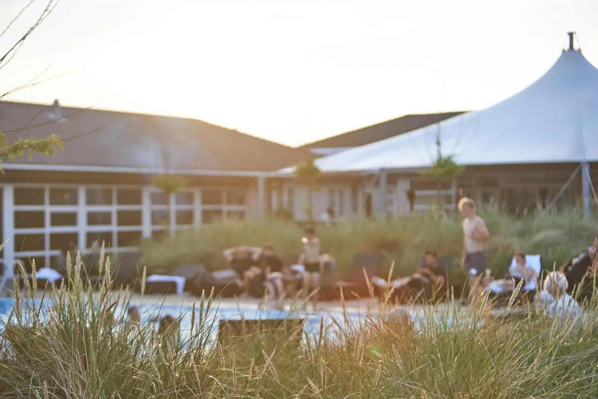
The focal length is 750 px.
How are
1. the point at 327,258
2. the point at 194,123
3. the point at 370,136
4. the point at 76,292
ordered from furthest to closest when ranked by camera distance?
the point at 370,136 > the point at 194,123 > the point at 327,258 > the point at 76,292

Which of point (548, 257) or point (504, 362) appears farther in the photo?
point (548, 257)

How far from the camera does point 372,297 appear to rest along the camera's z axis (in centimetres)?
410

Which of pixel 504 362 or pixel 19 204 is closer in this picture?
pixel 504 362

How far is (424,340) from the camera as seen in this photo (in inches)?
143

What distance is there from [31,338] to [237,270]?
10.7 meters

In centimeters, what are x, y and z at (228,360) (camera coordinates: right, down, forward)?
(-32, 74, 348)

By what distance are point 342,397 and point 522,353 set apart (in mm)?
926

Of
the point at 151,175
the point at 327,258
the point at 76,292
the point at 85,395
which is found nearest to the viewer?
the point at 85,395

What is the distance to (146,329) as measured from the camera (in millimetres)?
3402

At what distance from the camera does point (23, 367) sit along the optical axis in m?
3.23

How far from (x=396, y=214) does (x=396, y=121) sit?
2254 centimetres

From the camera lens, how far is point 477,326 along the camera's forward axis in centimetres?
374

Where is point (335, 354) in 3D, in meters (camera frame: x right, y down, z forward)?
(0.18, 0.78, 3.81)

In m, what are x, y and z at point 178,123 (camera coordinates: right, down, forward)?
(-4.23, -2.65, 26.50)

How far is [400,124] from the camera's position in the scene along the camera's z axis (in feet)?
121

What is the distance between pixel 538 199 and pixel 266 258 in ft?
40.8

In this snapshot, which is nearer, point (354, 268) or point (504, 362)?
point (504, 362)

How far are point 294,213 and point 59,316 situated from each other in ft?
80.1

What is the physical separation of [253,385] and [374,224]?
11230 mm

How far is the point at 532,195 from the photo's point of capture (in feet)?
77.0

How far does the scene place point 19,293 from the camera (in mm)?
3672

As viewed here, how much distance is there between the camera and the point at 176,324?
11.1 feet
